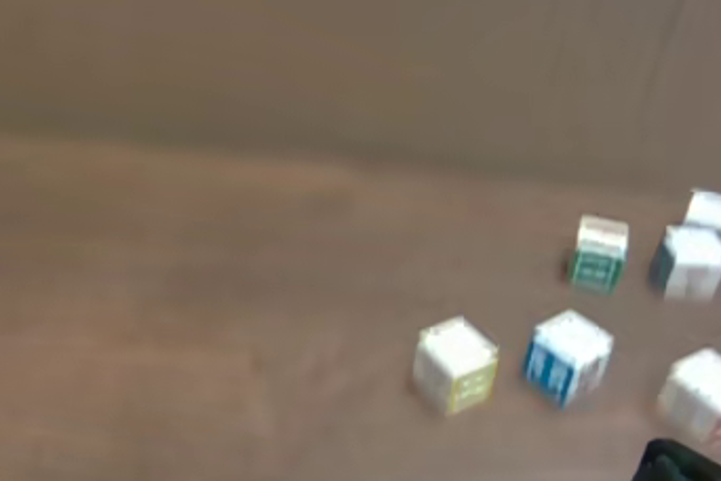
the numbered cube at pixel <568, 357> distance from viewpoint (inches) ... 14.1
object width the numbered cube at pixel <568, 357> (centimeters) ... 4.1
